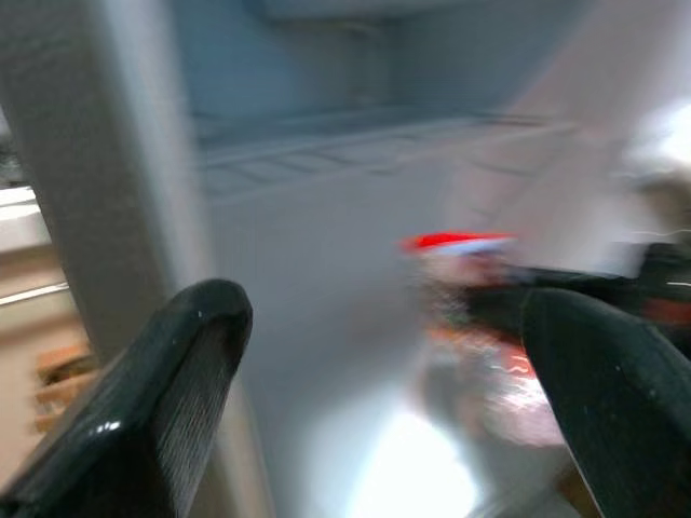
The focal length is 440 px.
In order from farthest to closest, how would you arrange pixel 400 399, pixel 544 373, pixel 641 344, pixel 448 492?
1. pixel 400 399
2. pixel 448 492
3. pixel 544 373
4. pixel 641 344

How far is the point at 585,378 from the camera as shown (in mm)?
77

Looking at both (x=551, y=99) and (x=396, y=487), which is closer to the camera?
(x=396, y=487)

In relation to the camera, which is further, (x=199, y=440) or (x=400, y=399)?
(x=400, y=399)

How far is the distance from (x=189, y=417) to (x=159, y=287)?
0.05 m

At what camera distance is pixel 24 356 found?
479mm

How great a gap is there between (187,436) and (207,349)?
0.01m

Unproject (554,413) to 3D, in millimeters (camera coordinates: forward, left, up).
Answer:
(90, -42, -32)

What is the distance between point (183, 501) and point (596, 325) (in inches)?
2.93

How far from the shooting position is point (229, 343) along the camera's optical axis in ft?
0.28

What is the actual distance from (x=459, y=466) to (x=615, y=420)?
0.23 m

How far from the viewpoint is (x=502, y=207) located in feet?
1.43

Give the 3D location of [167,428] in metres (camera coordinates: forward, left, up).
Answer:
(0.063, 0.026, -0.024)

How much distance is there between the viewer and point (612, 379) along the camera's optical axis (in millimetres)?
70

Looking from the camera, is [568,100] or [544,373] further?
[568,100]

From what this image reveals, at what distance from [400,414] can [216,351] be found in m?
0.26

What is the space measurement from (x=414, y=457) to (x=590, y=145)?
27.8 cm

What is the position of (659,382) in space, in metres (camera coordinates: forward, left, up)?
(0.062, -0.044, -0.018)

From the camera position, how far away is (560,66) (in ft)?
1.16

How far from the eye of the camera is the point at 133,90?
94 millimetres

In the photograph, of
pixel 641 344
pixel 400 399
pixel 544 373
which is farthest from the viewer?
pixel 400 399

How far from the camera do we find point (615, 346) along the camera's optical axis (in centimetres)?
7.0

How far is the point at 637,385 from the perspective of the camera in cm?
6.4
